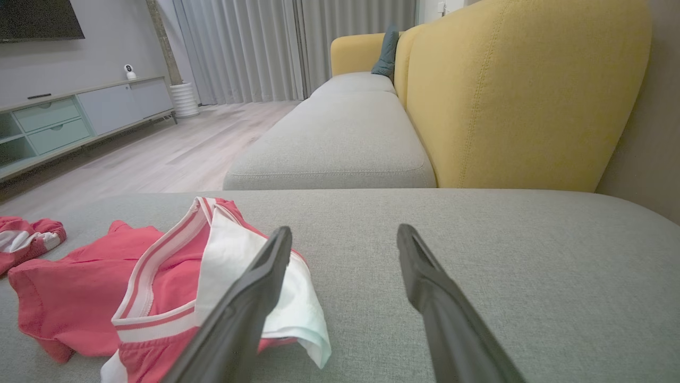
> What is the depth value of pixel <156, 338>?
7.4 inches
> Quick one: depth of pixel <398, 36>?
79.8 inches
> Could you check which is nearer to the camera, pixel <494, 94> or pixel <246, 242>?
pixel <246, 242>
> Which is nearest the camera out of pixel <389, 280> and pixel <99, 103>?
pixel <389, 280>
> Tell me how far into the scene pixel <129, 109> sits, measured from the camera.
90.3 inches
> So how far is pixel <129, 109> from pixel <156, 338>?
115.4 inches
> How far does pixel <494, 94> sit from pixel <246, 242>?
19.5 inches
